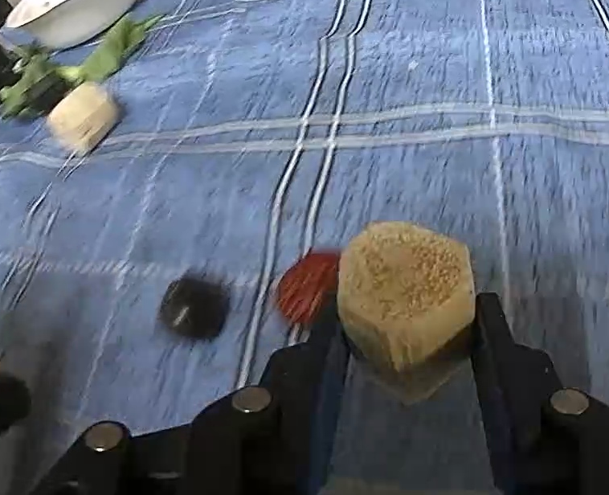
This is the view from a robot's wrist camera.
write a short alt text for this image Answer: a black gripper holding a tan, many-sided chunk over a blue striped cloth with a few small items scattered around.
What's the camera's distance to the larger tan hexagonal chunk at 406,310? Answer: 8.9 cm.
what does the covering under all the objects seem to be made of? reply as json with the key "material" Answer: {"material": "fabric"}
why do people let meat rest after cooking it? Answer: resting lets the juices settle back into the meat so fewer run out when you slice it.
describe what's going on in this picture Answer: a black two-fingered gripper is holding a tan chunk with flat sides above a blue surface with white and dark stripes. a small dark object and a red one sit nearby, both a bit blurry. further back on the left there's another pale chunk, something green and leafy, and part of a white dish.
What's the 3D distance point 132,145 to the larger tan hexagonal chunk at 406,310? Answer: roughly 19.7 cm
